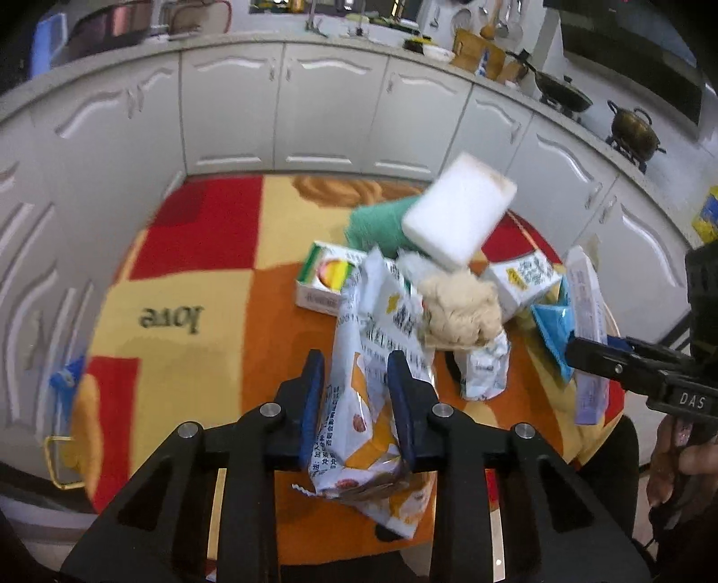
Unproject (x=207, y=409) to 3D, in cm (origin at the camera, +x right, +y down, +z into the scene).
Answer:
(-9.7, 7.6, 15.3)

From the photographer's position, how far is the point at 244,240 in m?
0.258

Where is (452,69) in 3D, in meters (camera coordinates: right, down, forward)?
(0.462, -1.073, 0.938)

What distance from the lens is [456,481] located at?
0.052 metres

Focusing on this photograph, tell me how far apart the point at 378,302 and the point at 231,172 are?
135.4 cm

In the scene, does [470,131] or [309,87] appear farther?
[470,131]

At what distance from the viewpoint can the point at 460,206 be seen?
194mm

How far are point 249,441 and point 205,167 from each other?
143.3cm

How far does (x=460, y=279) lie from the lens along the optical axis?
163mm

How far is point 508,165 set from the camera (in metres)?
0.949

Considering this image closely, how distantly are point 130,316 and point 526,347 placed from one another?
1.196 ft

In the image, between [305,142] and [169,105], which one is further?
[305,142]

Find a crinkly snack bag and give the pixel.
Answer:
(382, 359)

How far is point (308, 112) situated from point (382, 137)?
0.389 metres

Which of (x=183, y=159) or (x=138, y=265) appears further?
(x=183, y=159)

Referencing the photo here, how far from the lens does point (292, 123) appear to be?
3.541 ft

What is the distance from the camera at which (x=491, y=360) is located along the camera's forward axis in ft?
0.524

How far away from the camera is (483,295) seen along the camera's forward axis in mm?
149
